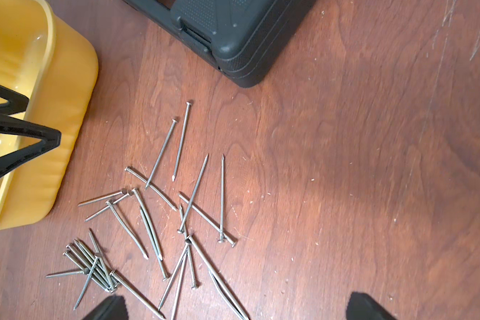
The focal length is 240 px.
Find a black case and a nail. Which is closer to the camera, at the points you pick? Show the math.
Black case: at (244, 1), depth ~ 16.0 cm
Nail: at (174, 119), depth ~ 24.5 cm
Compare the depths: 16.0 < 24.5
Closer to the camera: black case
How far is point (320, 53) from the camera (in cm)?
20.2
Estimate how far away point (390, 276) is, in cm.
17.5
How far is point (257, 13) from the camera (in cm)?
16.1
